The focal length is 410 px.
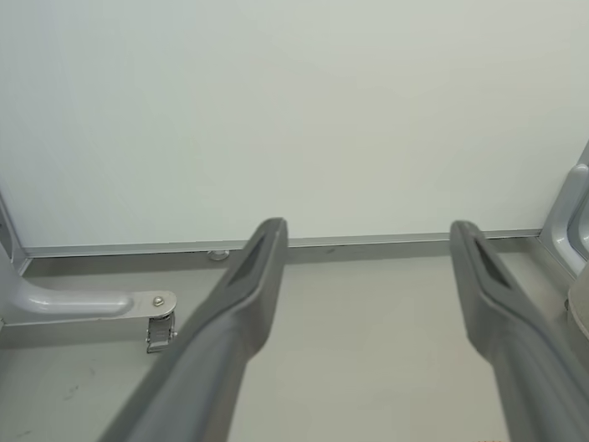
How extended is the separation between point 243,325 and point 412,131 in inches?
23.46

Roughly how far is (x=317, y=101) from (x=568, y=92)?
0.424m

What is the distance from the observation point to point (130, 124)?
56.6 cm

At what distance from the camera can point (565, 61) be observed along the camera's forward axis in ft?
1.874

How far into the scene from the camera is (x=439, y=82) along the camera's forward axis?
0.574m

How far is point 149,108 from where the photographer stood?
1.825 feet

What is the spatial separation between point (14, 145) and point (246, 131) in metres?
0.294

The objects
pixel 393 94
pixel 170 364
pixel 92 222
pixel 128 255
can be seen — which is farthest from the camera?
pixel 128 255

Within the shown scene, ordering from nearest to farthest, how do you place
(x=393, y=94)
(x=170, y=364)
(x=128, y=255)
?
1. (x=170, y=364)
2. (x=393, y=94)
3. (x=128, y=255)

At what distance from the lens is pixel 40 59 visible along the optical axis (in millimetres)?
507

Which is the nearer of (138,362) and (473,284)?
(473,284)

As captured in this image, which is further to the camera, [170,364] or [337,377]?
[337,377]

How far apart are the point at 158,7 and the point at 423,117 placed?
38.7 centimetres

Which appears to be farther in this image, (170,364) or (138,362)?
(138,362)

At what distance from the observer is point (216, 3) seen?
48.7cm

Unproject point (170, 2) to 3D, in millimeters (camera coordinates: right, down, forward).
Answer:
(-141, -254, 482)

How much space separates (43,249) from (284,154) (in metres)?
0.397

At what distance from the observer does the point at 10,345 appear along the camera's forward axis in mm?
625

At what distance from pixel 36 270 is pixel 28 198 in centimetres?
17.4

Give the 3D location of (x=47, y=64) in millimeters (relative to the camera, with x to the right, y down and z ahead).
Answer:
(-289, -186, 512)

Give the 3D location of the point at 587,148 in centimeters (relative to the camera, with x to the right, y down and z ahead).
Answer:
(55.0, -13.6, 67.8)

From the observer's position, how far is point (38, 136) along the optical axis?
1.850ft

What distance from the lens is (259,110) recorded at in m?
0.573
